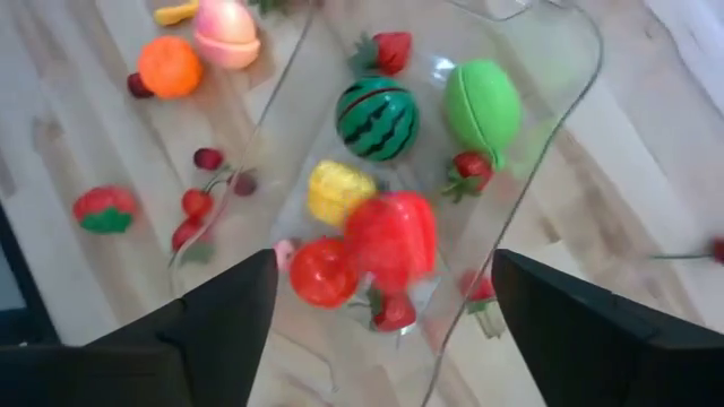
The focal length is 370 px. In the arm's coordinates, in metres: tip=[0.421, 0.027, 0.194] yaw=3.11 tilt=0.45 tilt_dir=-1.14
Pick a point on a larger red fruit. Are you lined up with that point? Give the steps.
Larger red fruit: pixel (390, 239)
Where the gripper would land: (421, 238)
Offset right in the picture ≈ -0.021 m
Offset up in the picture ≈ -0.001 m
Picture right, in the arm's axes = (cos(yaw), sin(yaw)) = (cos(3.11), sin(3.11)) = (-1.000, 0.032)
Picture up, in the arm's axes = (-sin(yaw), cos(yaw)) = (-0.032, -1.000)
Move = offset right · picture right + offset up · picture up = -0.021 · (-1.000, 0.032) + (-0.001) · (-0.032, -1.000) = (0.021, 0.000) m
Goal = tip + move = (0.421, 0.027) + (0.021, 0.000) = (0.442, 0.027) m
Distance to move = √(0.021² + 0.000²) = 0.021 m
Lined up (within 0.02 m)? 0.021 ≥ 0.02, so no
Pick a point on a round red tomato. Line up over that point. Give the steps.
Round red tomato: pixel (322, 271)
Where the gripper would land: (421, 238)
Offset right in the picture ≈ -0.073 m
Offset up in the picture ≈ -0.026 m
Picture right, in the arm's axes = (cos(yaw), sin(yaw)) = (cos(3.11), sin(3.11)) = (-1.000, 0.032)
Picture up, in the arm's axes = (-sin(yaw), cos(yaw)) = (-0.032, -1.000)
Move = offset right · picture right + offset up · picture up = -0.073 · (-1.000, 0.032) + (-0.026) · (-0.032, -1.000) = (0.074, 0.024) m
Goal = tip + move = (0.421, 0.027) + (0.074, 0.024) = (0.495, 0.051) m
Distance to move = √(0.074² + 0.024²) = 0.078 m
Lined up before moving (within 0.02 m)? 0.078 ≥ 0.02, so no
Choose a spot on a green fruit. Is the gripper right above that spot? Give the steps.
Green fruit: pixel (483, 107)
Where the gripper would land: (421, 238)
Offset right in the picture ≈ 0.042 m
Offset up in the picture ≈ 0.090 m
Picture right, in the arm's axes = (cos(yaw), sin(yaw)) = (cos(3.11), sin(3.11)) = (-1.000, 0.032)
Picture up, in the arm's axes = (-sin(yaw), cos(yaw)) = (-0.032, -1.000)
Move = offset right · picture right + offset up · picture up = 0.042 · (-1.000, 0.032) + 0.090 · (-0.032, -1.000) = (-0.045, -0.089) m
Goal = tip + move = (0.421, 0.027) + (-0.045, -0.089) = (0.376, -0.062) m
Distance to move = √((-0.045)² + (-0.089)²) = 0.100 m
Lined up (within 0.02 m)? 0.100 ≥ 0.02, so no
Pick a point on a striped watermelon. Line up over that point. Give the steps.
Striped watermelon: pixel (376, 118)
Where the gripper would land: (421, 238)
Offset right in the picture ≈ -0.031 m
Offset up in the picture ≈ 0.083 m
Picture right, in the arm's axes = (cos(yaw), sin(yaw)) = (cos(3.11), sin(3.11)) = (-1.000, 0.032)
Picture up, in the arm's axes = (-sin(yaw), cos(yaw)) = (-0.032, -1.000)
Move = offset right · picture right + offset up · picture up = -0.031 · (-1.000, 0.032) + 0.083 · (-0.032, -1.000) = (0.028, -0.084) m
Goal = tip + move = (0.421, 0.027) + (0.028, -0.084) = (0.449, -0.057) m
Distance to move = √(0.028² + (-0.084)²) = 0.089 m
Lined up before moving (within 0.02 m)? 0.089 ≥ 0.02, so no
